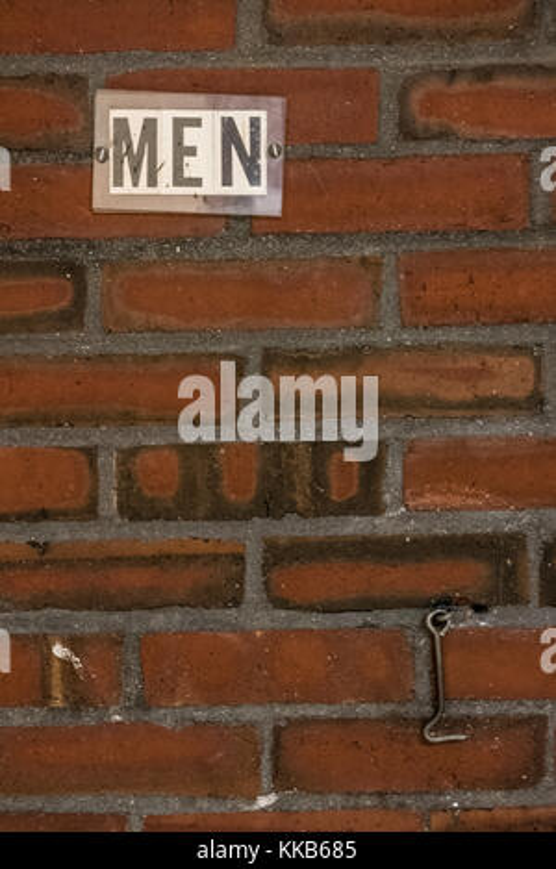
How far is the sign frame seen at (189, 199) from me, looking through this camera?
a) 195 millimetres
b) 627 millimetres
c) 1126 millimetres
d) 349 millimetres
Answer: c
How far is the white sign seen at (188, 152) from me, looking through this camera?
a) 602 millimetres
b) 323 millimetres
c) 1121 millimetres
Answer: c
How far is the red brick seen at (241, 295) from me, looking through this camera?
a) 1133 millimetres
b) 248 millimetres
c) 2421 millimetres
d) 530 millimetres
Answer: a
